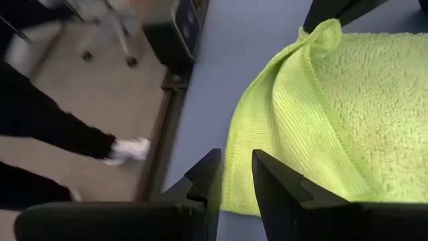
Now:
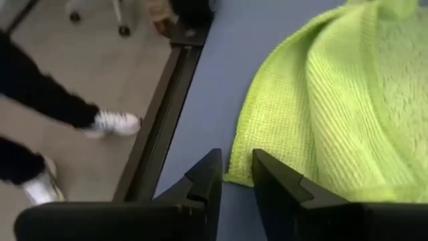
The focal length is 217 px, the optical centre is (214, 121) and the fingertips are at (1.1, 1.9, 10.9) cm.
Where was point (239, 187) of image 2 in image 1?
[232, 215]
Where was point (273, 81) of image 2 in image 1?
[250, 113]
